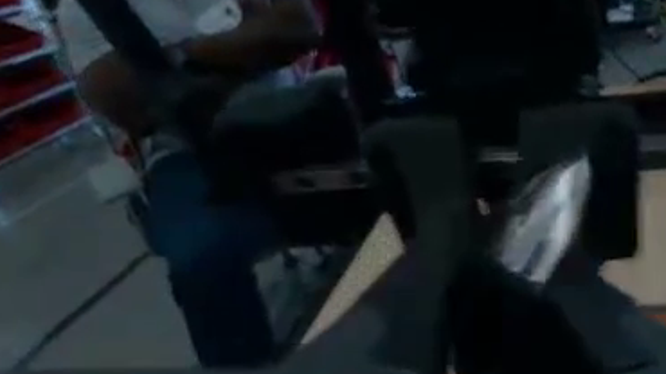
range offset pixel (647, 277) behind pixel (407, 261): 0.311 m
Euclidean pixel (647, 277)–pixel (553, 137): 0.312 m
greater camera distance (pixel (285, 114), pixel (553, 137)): pixel (285, 114)
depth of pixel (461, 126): 0.177 m
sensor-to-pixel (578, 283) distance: 0.076 m
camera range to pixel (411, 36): 0.184 m
